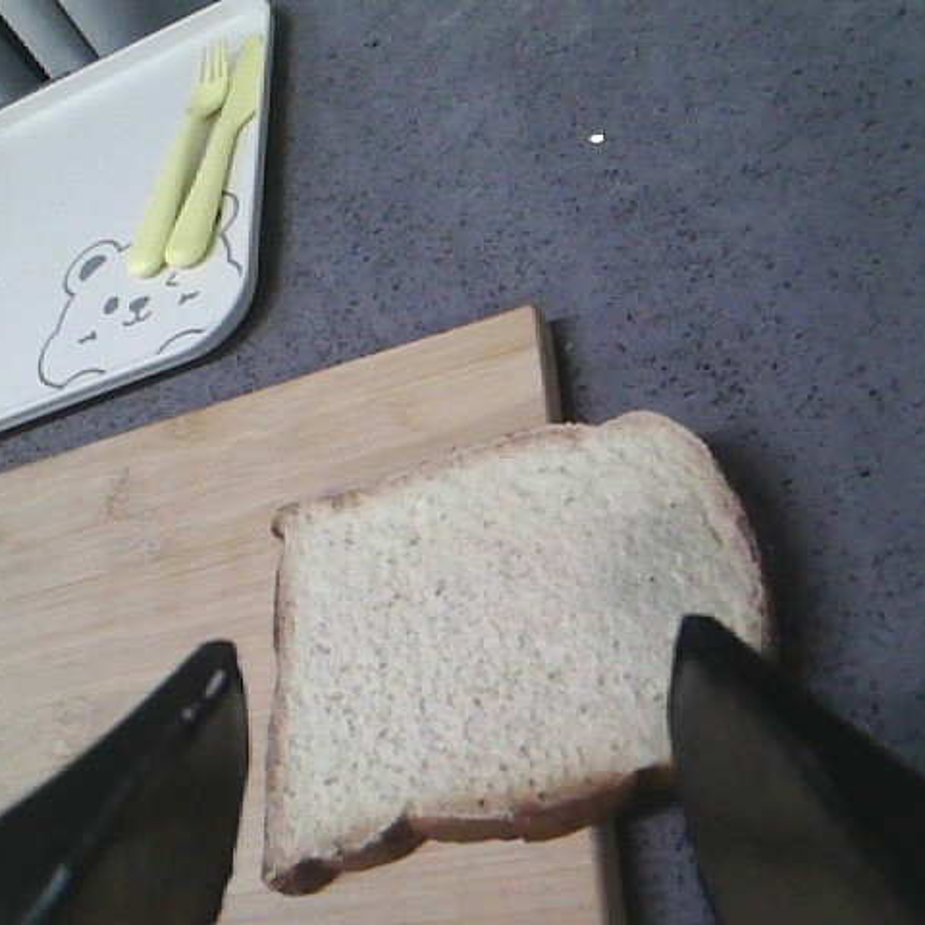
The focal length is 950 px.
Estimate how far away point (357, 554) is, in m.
0.28
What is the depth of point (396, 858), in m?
0.25
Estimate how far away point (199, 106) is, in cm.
51.4
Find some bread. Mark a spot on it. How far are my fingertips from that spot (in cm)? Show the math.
Where the fingertips would meet: pixel (471, 700), depth ≈ 11.7 cm
Bread: pixel (480, 607), depth ≈ 25.6 cm
Forward = object depth - fingertip depth = 25.6 - 11.7 = 13.9 cm
Right of the fingertips ≈ 0.6 cm
Down from the fingertips ≈ 1.3 cm
Distance = sqrt(forward^2 + right^2 + down^2) = sqrt(13.9^2 + 0.6^2 + 1.3^2) = 14.0 cm
